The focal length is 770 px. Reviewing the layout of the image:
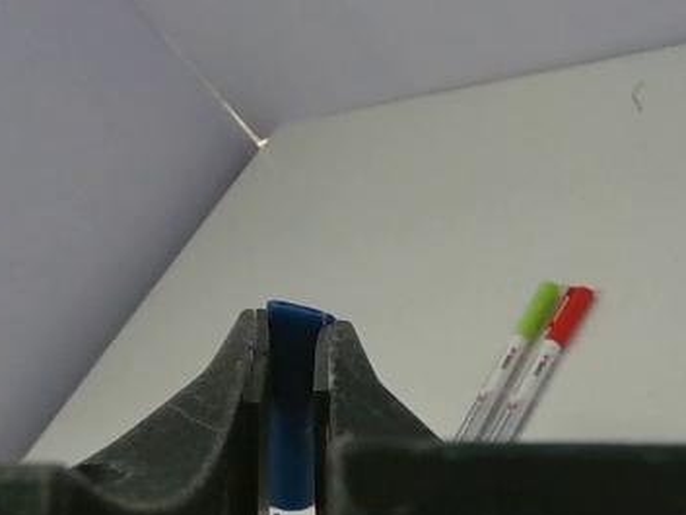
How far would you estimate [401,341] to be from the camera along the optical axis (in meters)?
0.532

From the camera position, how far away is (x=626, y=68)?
1.961ft

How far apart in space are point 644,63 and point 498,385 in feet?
0.993

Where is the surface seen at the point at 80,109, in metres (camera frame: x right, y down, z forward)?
(-0.286, -0.161, 0.825)

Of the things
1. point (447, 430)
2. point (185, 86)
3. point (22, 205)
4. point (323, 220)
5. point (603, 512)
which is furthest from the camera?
point (185, 86)

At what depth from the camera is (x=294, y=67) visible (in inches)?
32.79

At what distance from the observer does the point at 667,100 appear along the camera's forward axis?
0.542m

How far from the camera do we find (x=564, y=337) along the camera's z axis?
1.461 ft

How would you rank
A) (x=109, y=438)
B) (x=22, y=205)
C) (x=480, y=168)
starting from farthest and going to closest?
(x=22, y=205) > (x=109, y=438) > (x=480, y=168)

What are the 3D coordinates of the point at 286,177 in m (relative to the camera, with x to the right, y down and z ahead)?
(-0.061, -0.086, 0.823)

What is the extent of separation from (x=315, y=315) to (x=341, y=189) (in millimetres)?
592

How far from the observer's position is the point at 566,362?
1.436 ft

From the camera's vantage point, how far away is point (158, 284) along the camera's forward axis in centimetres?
82.9

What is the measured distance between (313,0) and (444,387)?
1.414 ft

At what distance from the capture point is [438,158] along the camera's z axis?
0.671 metres

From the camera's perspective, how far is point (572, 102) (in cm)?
60.9

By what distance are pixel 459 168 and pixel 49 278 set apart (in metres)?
0.449

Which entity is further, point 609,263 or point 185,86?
point 185,86

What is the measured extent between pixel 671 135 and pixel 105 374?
21.76 inches

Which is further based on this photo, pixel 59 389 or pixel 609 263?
pixel 59 389

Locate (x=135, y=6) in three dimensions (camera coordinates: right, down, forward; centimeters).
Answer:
(-24.0, -28.9, 87.1)

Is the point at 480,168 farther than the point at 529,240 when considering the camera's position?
Yes

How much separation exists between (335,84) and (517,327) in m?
0.439
